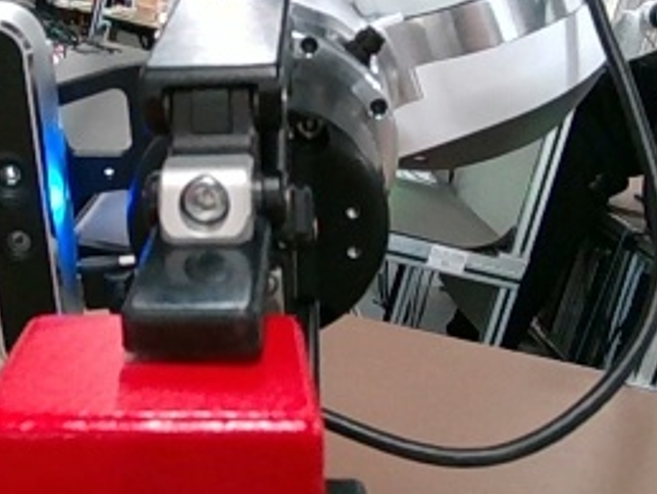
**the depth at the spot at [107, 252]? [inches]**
approximately 10.8 inches

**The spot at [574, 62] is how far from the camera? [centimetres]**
approximately 46.1 centimetres

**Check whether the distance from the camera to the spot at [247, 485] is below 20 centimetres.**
yes

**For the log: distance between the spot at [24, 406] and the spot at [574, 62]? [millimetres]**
approximately 376 millimetres

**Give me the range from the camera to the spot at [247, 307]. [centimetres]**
approximately 15.4 centimetres

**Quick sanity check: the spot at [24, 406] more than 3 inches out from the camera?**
yes

